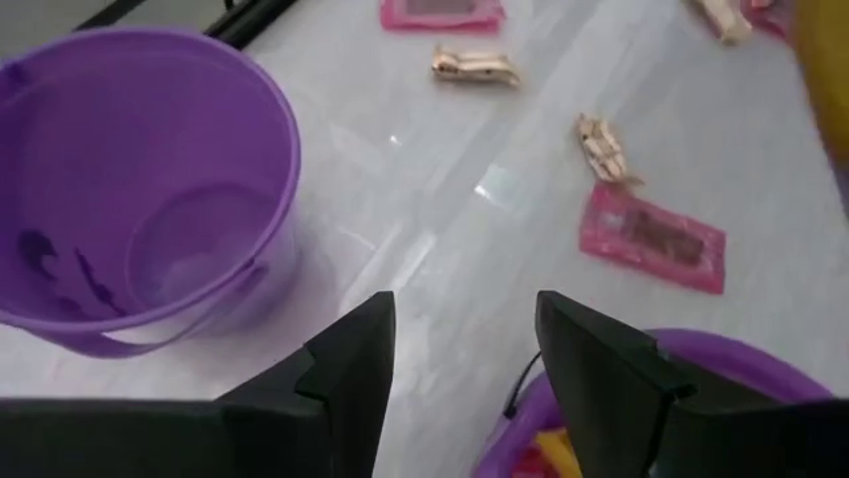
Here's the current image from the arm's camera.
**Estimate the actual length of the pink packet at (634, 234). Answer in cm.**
about 11.1 cm

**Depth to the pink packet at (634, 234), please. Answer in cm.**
about 31.9 cm

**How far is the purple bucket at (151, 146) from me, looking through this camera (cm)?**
about 25.0 cm

